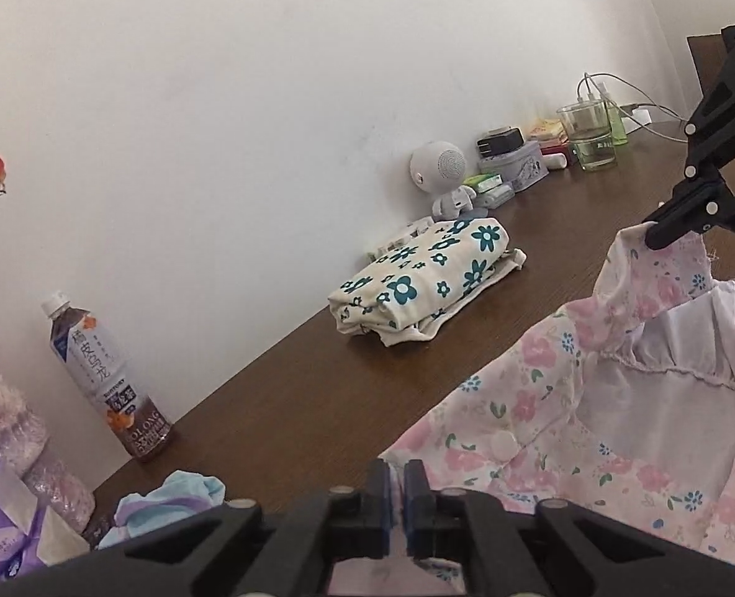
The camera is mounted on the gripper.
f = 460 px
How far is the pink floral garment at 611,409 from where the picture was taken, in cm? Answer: about 23 cm
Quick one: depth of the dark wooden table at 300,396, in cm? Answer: about 43 cm
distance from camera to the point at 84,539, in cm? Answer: about 36 cm
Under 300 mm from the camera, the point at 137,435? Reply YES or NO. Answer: NO
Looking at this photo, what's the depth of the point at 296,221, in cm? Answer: about 60 cm
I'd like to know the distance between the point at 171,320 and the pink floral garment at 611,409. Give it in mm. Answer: about 477 mm
